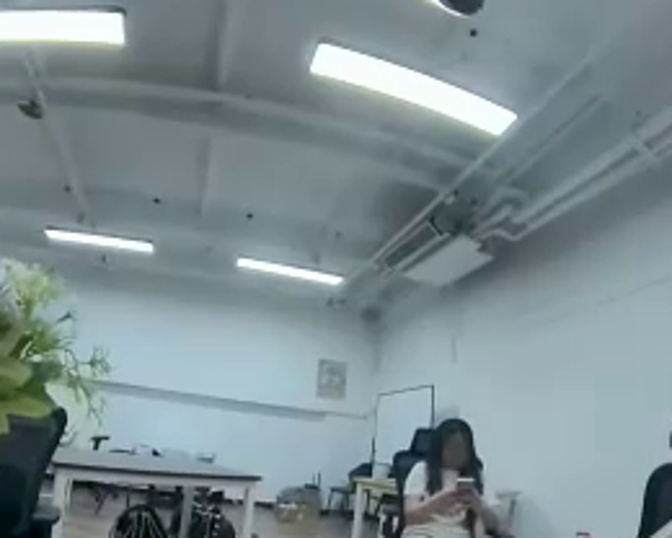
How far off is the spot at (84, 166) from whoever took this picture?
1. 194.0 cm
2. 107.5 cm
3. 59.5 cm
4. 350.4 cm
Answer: 4
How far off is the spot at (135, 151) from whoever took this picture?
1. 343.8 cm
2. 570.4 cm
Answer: 1
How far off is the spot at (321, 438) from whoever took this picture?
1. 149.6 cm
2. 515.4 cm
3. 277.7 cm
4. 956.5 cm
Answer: 2
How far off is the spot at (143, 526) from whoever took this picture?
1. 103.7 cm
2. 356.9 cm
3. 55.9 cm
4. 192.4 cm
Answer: 4
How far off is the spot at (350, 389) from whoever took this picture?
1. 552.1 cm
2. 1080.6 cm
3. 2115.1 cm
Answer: 1
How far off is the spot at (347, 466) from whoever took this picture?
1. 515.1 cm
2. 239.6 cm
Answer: 1
